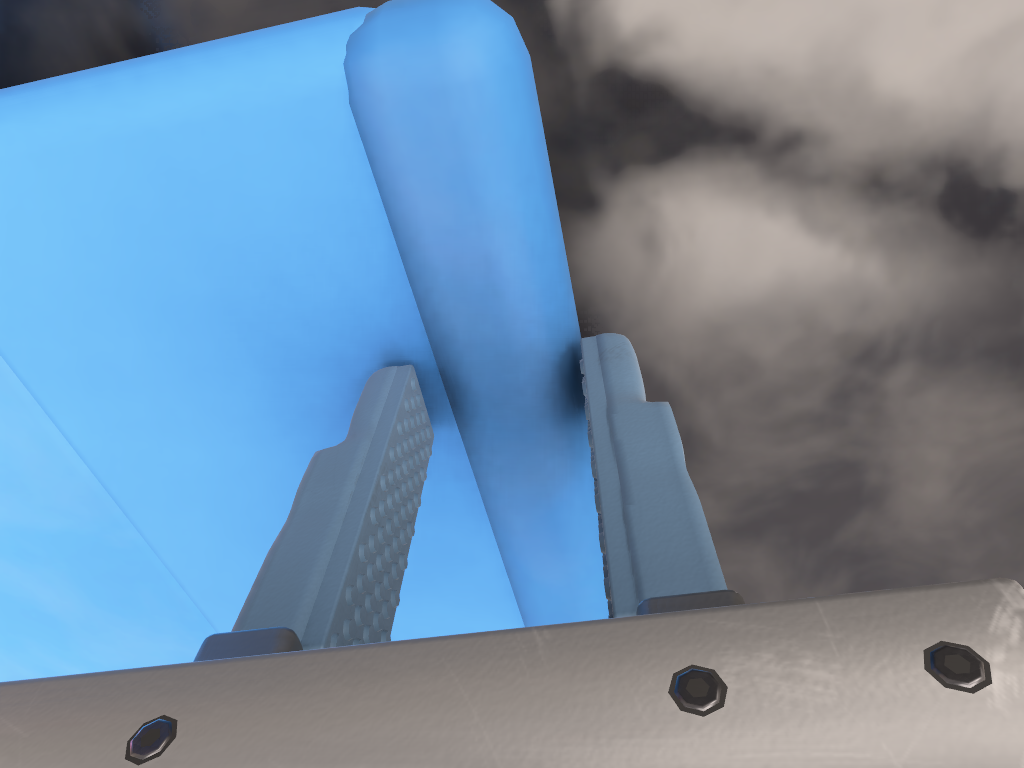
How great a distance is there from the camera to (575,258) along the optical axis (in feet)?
0.69

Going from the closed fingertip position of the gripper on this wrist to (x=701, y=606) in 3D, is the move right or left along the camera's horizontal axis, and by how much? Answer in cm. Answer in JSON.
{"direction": "right", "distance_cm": 2.4}

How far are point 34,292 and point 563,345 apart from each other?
0.389ft

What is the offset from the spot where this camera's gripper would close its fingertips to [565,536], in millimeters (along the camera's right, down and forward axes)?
(15, 38, 21)

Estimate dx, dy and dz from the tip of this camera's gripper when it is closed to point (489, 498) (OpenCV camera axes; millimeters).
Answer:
(-4, 27, 18)

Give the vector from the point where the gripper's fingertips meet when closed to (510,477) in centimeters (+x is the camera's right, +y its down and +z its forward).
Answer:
(0.1, 2.1, 1.0)

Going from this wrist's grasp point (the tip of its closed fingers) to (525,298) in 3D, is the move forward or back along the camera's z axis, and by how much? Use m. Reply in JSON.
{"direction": "back", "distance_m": 0.019}

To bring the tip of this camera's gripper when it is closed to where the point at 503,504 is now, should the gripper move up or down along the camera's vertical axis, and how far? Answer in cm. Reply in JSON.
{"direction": "down", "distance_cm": 2.9}

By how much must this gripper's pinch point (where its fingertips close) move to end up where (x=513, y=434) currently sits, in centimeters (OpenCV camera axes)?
(0.2, 1.0, 0.1)

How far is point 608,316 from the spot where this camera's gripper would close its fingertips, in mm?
75

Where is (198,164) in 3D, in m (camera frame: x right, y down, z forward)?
(-0.059, -0.041, 0.130)

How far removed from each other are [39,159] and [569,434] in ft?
0.40

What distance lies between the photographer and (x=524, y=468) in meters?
0.16

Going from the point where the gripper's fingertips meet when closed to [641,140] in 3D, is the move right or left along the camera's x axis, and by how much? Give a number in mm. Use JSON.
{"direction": "right", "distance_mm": 37}

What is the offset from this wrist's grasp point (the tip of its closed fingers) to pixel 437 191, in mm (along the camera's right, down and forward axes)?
(-11, -35, -32)

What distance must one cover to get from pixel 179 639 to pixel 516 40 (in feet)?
0.74

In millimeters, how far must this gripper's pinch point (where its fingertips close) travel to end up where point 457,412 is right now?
12

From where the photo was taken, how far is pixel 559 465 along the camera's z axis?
161 mm

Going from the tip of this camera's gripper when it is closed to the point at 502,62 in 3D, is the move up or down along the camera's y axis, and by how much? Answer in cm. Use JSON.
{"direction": "up", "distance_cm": 5.4}

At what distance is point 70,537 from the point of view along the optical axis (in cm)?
21.2
